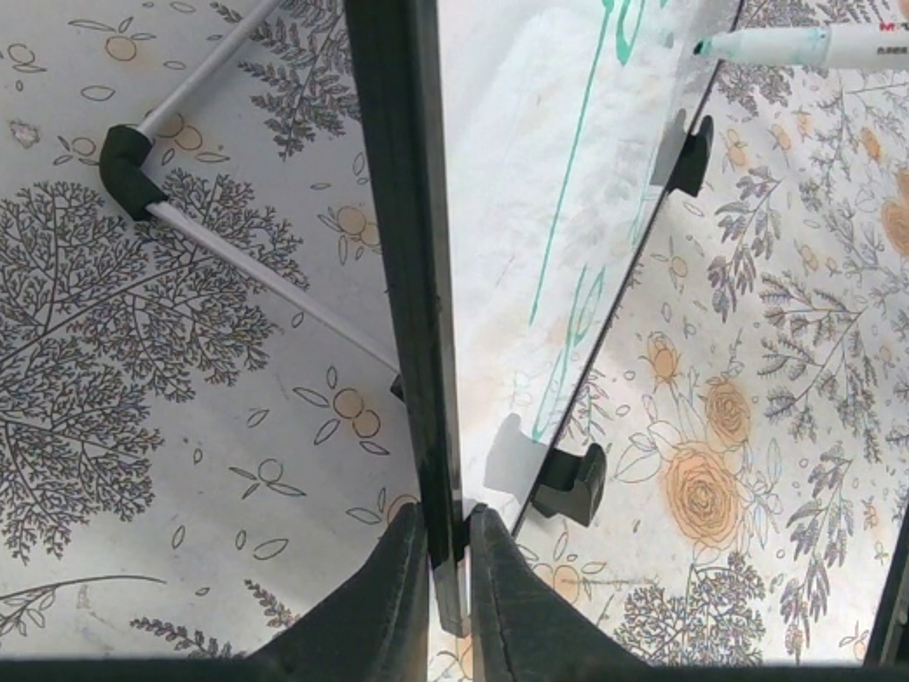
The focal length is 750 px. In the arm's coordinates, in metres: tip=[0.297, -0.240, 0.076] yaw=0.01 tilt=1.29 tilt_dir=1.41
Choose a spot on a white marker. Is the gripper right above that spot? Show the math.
White marker: at (843, 44)
Going straight down, the gripper lands at: (332, 572)
Error right in the image ≈ 0.072 m
Error up in the image ≈ 0.113 m
Image right, in the arm's axes = (cos(yaw), sin(yaw)) = (cos(0.01), sin(0.01)) = (1.000, 0.010)
Image up, in the arm's axes = (-sin(yaw), cos(yaw)) = (-0.010, 1.000)
Move = error right × image right + error up × image up = 0.072 × (1.000, 0.010) + 0.113 × (-0.010, 1.000) = (0.071, 0.114) m
Target = tip + move = (0.297, -0.240) + (0.071, 0.114) = (0.368, -0.126) m
Length of the move = √(0.071² + 0.114²) = 0.134 m
Lined up (within 0.02 m)? 0.134 ≥ 0.02, so no
